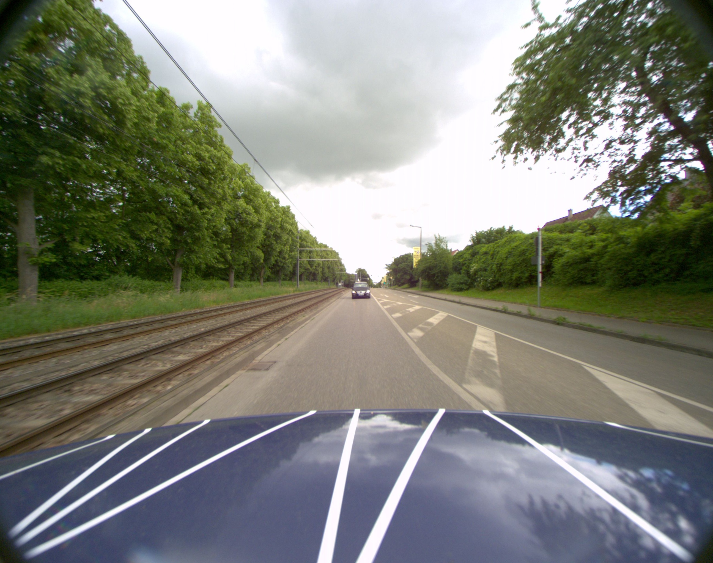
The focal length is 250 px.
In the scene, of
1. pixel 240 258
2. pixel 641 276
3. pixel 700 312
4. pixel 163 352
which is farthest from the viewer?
pixel 240 258

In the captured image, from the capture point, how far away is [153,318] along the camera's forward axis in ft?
38.1

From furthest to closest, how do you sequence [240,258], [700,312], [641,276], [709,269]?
[240,258], [641,276], [709,269], [700,312]

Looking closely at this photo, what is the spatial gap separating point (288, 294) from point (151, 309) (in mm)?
21143

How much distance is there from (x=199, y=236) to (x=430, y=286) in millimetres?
33838

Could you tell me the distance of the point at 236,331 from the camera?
31.1 feet

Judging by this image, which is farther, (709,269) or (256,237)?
(256,237)

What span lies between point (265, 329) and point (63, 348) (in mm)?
5284

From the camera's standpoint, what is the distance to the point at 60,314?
28.0ft

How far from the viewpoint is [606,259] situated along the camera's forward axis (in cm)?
1265

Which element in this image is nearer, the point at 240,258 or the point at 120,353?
the point at 120,353

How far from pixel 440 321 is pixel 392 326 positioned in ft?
7.62

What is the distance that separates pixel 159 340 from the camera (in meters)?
7.87

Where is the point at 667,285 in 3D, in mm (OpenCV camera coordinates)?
(13242, 34, 10702)

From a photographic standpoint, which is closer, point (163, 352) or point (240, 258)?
point (163, 352)

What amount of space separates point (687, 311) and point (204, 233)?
82.8 ft

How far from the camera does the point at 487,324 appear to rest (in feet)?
32.7

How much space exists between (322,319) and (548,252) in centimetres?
1637

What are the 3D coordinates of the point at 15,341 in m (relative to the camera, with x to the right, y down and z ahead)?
(-9.50, 1.57, 6.94)

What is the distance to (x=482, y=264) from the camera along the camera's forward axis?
22.9 m

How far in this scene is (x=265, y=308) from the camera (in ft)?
56.4

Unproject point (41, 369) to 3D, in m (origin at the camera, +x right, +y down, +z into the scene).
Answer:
(-6.78, 1.82, 5.35)

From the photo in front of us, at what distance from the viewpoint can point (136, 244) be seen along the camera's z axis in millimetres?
15589
